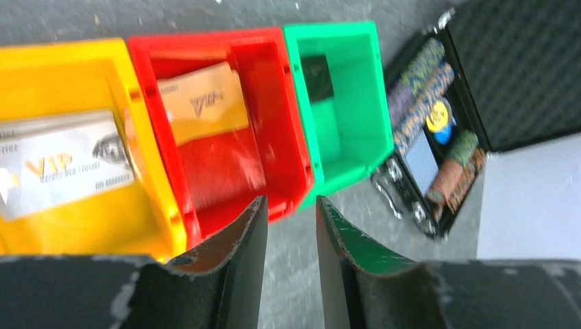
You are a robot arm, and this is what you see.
Sliding the small black card at (317, 77) over to the silver card at (65, 164) would move it in the image in this vertical direction: down.
compared to the small black card at (317, 77), the gold card at (202, 103) is more to the left in this shot.
The silver card at (65, 164) is the target; the vertical direction the gold card at (202, 103) needs to travel in the image is down.
In the image, the small black card at (317, 77) is, relative to the silver card at (65, 164), on the right.
